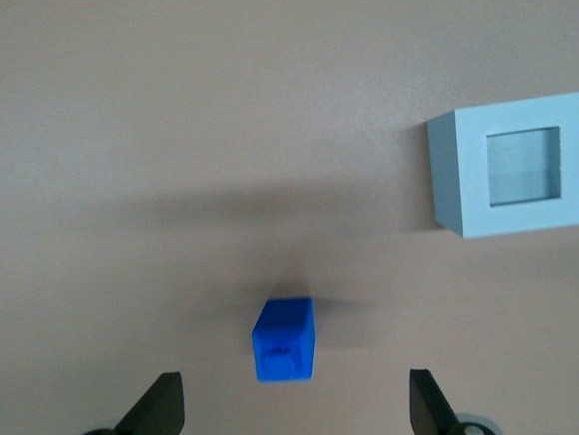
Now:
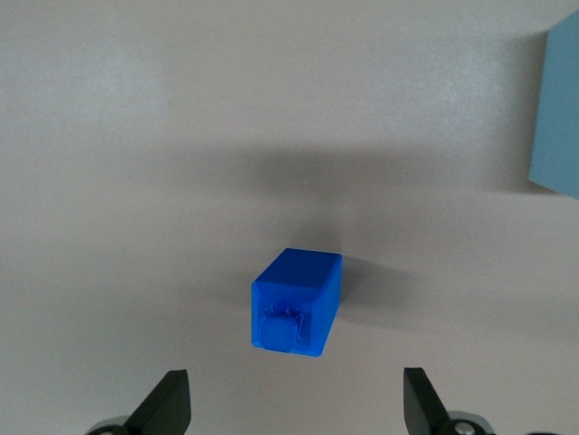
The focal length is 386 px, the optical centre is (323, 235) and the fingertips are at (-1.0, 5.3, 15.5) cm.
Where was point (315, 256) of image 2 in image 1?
[293, 302]
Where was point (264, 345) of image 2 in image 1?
[268, 379]
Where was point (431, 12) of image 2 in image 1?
[347, 116]
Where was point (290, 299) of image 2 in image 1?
[283, 339]
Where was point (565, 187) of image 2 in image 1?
[454, 227]
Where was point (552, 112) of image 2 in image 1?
[439, 177]
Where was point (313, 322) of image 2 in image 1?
[303, 354]
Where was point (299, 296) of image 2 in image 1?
[288, 335]
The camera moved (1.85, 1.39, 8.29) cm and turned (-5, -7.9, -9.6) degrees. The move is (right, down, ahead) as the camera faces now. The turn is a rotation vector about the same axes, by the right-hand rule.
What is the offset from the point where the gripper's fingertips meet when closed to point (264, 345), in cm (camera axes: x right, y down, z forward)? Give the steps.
In image 1: (268, 379)
Lens distortion: small
Corrected for the turn = (268, 379) rotated by (5, 7.9, 9.6) degrees = (303, 334)
Parallax in x = 303 - 264 = 39 px
Pixels from centre = 303 - 323 = -20 px
Depth = (focal length * move right - pixels from centre * move ahead) / parallax = (386 * 1.85 - (-20) * 8.29) / 39 = (714.1 - (-165.8)) / 39 = 879.9 / 39 = 22.6 cm
Right of the camera = (x - centre x) * depth / focal length = (264 - 323) * 22.6 / 386 = -3.5 cm
Down from the camera = (y - centre y) * depth / focal length = (345 - 235) * 22.6 / 386 = 6.4 cm
Offset = (right, down, depth) - fingertips = (-3.5, 6.4, 22.6) - (-1.0, 5.3, 15.5) = (-2.5, 1.1, 7.1) cm
If I closed now, would that point be between the fingertips? no
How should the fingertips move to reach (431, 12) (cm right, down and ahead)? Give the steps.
In image 1: (347, 116)
Lens distortion: small
Corrected for the turn = (347, 116) rotated by (5, 7.9, 9.6) degrees = (426, 86)
Parallax in y = 86 - 12 = 74 px
Pixels from centre = 86 - 235 = -149 px
Depth = (focal length * move down - pixels from centre * move ahead) / parallax = (386 * 1.39 - (-149) * 8.29) / 74 = (536.54 - (-1235.21)) / 74 = 1771.75 / 74 = 23.9 cm
Right of the camera: about 6.7 cm
Down from the camera: about -14.0 cm
Offset = (right, down, depth) - fingertips = (6.7, -14.0, 23.9) - (-1.0, 5.3, 15.5) = (7.7, -19.3, 8.4) cm
If I closed now, would that point be between the fingertips? no
